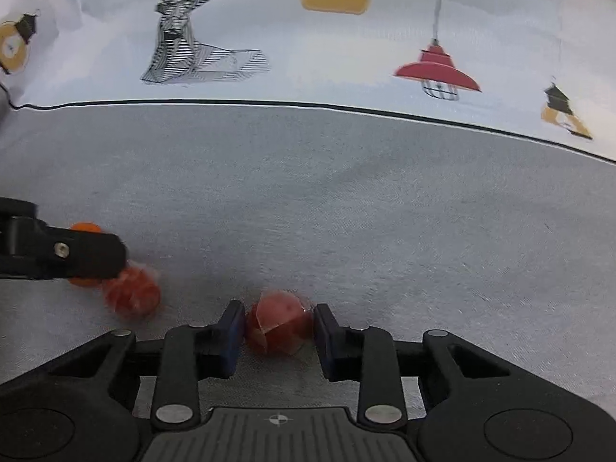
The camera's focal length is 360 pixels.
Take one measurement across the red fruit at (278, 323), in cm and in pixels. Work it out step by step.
True size ≈ 2.8 cm
Edges: (278, 352), (279, 290)
Size in the image = √((279 − 278)² + (352 − 290)²) = 62 px
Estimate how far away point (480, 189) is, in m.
0.210
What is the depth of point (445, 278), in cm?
17.9
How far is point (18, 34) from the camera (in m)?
0.267
